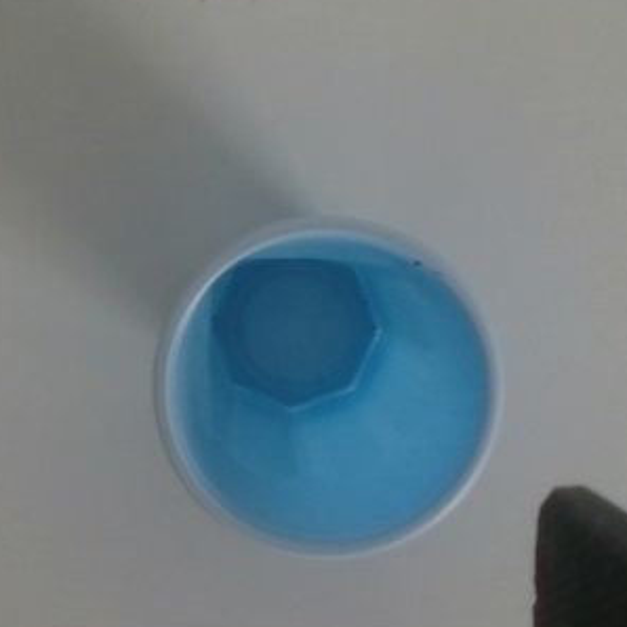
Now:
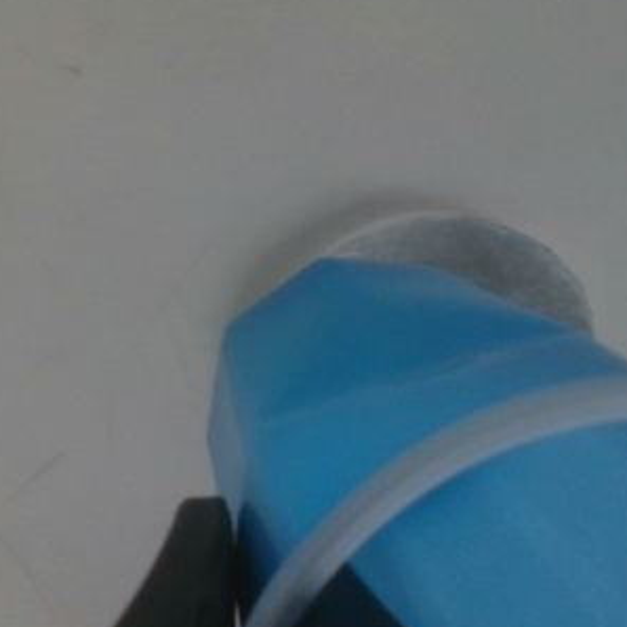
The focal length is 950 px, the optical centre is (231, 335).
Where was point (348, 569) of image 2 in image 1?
on the gripper
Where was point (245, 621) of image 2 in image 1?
on the gripper
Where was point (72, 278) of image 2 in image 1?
out of view
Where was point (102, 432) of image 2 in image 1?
out of view
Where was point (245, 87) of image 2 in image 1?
out of view
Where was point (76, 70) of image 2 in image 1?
out of view
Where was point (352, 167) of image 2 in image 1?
out of view
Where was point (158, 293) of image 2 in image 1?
out of view
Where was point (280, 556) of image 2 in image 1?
on the gripper
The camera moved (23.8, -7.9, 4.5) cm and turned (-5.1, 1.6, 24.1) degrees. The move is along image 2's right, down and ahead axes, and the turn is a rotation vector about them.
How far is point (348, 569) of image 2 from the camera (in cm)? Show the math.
Match in image 1: it moves with the camera, so can't triangulate
Depth by eye ≈ 9.6 cm
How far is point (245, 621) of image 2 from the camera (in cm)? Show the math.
Match in image 1: it moves with the camera, so can't triangulate
Depth by eye ≈ 9.8 cm
